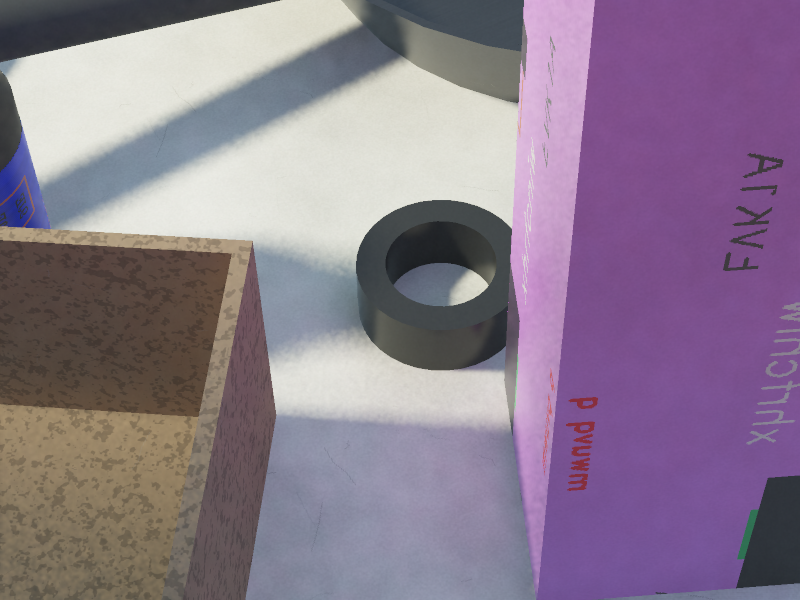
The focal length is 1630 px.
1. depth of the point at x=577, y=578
about 16.2 inches
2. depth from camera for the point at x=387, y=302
about 18.1 inches
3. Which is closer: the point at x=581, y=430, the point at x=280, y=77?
the point at x=581, y=430
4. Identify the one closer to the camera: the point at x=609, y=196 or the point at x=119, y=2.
the point at x=609, y=196
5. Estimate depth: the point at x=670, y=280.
about 12.6 inches
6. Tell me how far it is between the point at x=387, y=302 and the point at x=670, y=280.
about 5.9 inches
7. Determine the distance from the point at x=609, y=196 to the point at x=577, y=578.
about 5.6 inches
